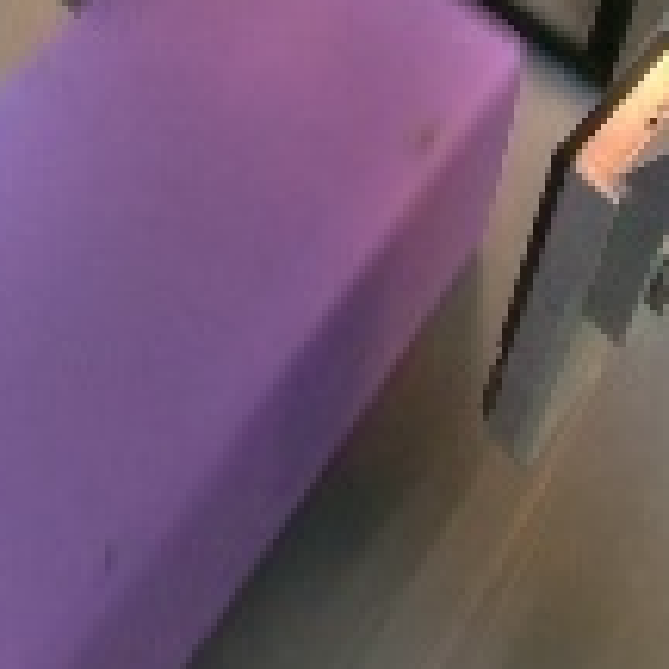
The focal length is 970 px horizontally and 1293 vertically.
The picture puts the surface at (96, 164) at a depth of 135 mm.
The camera is separated from the surface at (133, 517) by 112 mm.
The vector from the surface at (52, 275) to the surface at (170, 411) has a length of 23 mm.
Of the surface at (170, 411) and the surface at (504, 579), nearest the camera position is the surface at (170, 411).
A string stretched from the surface at (133, 517) to the surface at (393, 641) would measure 49 mm.
